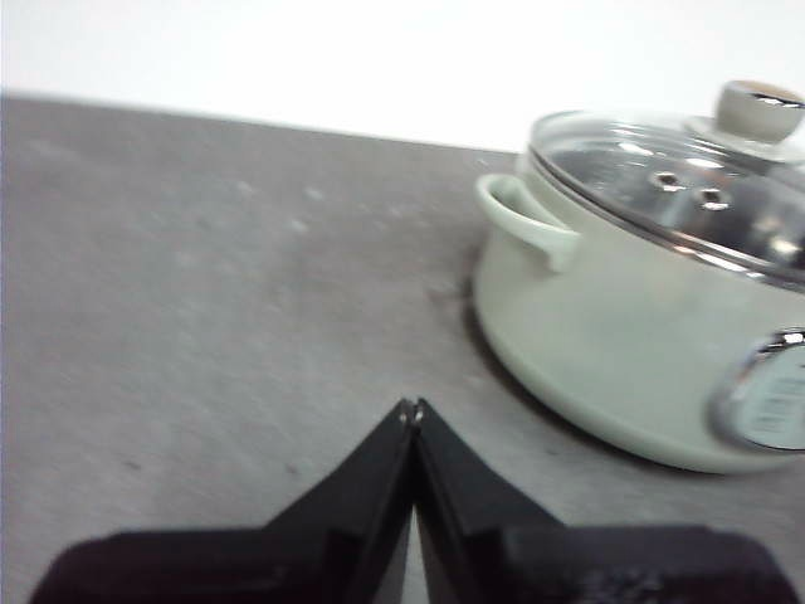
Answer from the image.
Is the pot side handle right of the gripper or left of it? right
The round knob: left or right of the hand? right
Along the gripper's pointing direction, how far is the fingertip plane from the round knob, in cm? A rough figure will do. 22 centimetres
